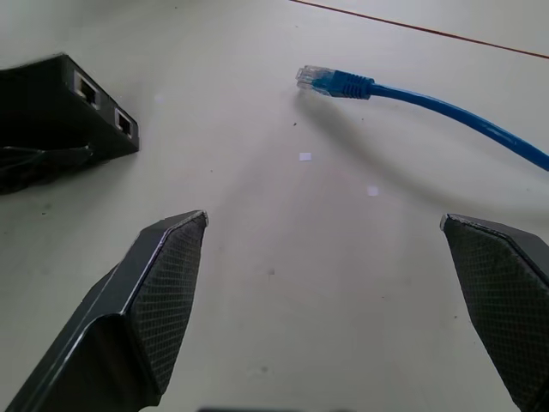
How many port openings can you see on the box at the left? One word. Two
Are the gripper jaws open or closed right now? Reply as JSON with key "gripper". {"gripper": "open"}
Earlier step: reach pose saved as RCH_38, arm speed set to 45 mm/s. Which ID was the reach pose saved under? Saved as RCH_38
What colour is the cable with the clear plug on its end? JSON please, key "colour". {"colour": "blue"}
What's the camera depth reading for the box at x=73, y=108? About 0.16 meters.
